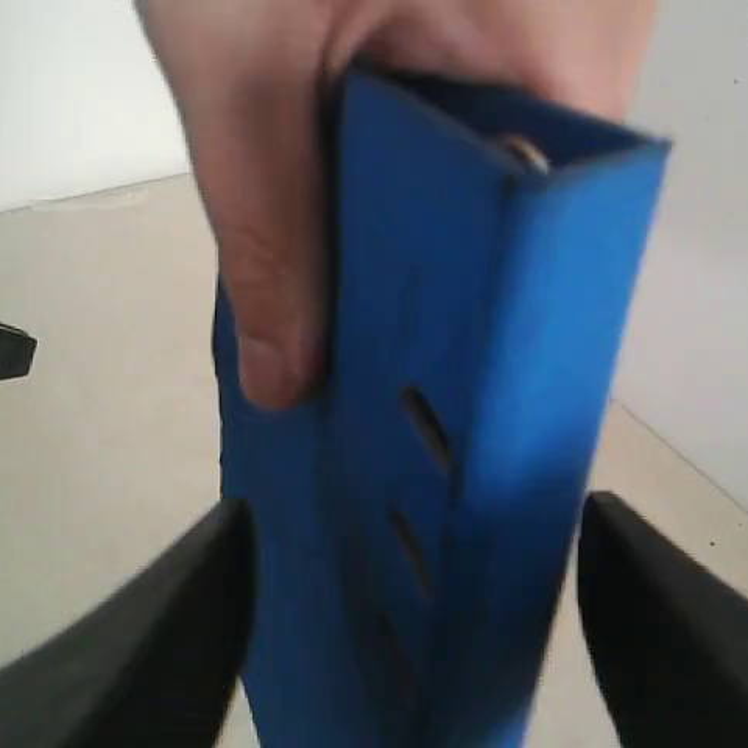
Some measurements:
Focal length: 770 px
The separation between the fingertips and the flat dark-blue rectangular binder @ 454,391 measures 1.9 inches.
